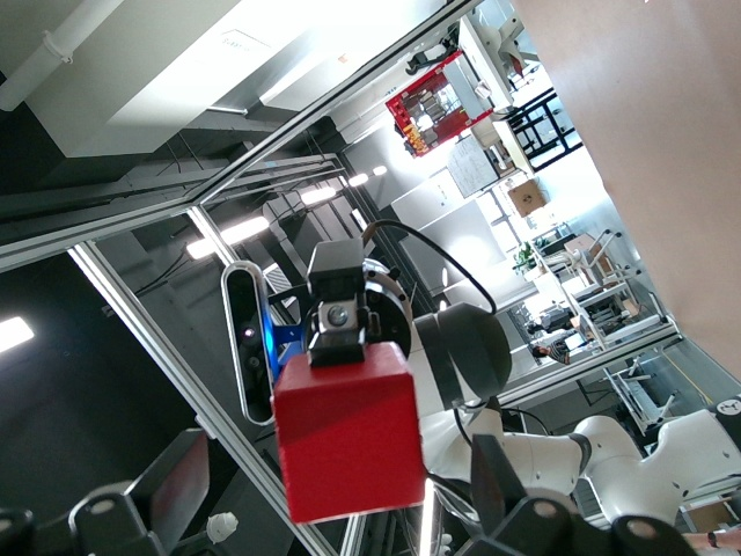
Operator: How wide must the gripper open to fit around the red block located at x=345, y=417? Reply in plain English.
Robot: Side to side, the width of the red block located at x=345, y=417 is about 1.7 inches.
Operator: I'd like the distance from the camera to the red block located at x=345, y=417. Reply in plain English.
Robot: The camera is separated from the red block located at x=345, y=417 by 5.4 inches.
